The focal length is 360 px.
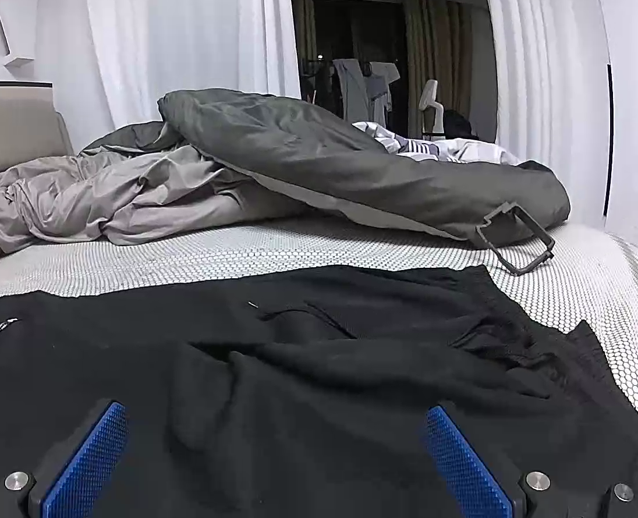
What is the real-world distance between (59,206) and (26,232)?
147mm

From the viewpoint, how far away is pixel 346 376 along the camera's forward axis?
0.249m

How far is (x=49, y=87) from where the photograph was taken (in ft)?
5.287

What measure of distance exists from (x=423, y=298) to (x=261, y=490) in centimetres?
26.5

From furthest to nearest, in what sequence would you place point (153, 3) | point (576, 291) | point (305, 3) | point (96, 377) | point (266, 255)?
1. point (305, 3)
2. point (153, 3)
3. point (266, 255)
4. point (576, 291)
5. point (96, 377)

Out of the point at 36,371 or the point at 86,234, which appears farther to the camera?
the point at 86,234

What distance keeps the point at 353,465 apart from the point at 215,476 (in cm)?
8.2

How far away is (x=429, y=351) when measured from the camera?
0.890 feet

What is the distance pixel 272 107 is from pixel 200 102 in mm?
220

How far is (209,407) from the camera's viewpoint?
0.231 m

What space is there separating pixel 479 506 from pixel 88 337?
1.302 ft

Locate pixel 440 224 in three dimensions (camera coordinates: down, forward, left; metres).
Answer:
(-0.063, 0.602, -0.211)

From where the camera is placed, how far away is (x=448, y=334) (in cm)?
31.0

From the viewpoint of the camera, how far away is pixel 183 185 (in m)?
0.761

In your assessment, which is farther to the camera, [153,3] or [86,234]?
[153,3]

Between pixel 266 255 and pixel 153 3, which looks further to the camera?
pixel 153 3

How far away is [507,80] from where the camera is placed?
1.490 meters

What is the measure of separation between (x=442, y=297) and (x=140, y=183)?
745 millimetres

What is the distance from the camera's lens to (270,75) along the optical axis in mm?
1624

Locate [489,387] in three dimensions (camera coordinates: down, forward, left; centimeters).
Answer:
(9.0, 23.4, -12.9)

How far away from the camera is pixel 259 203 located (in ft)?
2.621

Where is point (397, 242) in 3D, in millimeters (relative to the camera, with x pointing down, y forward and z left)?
(-31, 640, -142)

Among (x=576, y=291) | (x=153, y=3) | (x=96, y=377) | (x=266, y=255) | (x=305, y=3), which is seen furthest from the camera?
(x=305, y=3)
